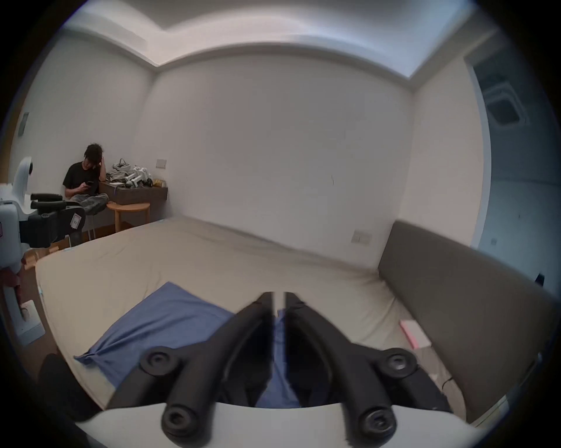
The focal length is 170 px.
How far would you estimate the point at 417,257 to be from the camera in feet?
2.733

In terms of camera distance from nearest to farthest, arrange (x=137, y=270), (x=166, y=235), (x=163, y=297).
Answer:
(x=163, y=297)
(x=137, y=270)
(x=166, y=235)

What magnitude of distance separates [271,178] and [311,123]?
589mm

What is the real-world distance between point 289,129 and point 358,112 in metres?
0.658

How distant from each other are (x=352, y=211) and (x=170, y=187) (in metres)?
1.853

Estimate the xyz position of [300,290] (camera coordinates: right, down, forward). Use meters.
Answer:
(0.110, 0.361, 0.857)

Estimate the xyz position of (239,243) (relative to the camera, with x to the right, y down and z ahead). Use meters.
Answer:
(-0.321, 0.153, 1.247)

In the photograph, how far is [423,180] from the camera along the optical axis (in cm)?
94.8

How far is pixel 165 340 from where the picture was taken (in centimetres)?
34.4

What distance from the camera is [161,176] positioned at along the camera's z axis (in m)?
1.516

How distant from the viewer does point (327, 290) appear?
89.7 centimetres

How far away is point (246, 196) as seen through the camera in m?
1.425

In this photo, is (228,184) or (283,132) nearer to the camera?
(283,132)

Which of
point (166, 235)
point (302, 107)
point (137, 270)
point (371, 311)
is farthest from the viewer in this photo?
point (302, 107)

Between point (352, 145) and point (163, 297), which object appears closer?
point (163, 297)

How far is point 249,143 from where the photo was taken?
1.330 m

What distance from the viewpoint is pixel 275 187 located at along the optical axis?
54.28 inches

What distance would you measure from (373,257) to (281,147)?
1.286m

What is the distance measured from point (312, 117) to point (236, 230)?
121.6 centimetres

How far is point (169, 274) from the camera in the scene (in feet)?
2.168

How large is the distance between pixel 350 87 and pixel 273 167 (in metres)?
1.079

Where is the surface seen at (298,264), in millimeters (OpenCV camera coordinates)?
(131, 289, 1169)

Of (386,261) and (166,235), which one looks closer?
(166,235)
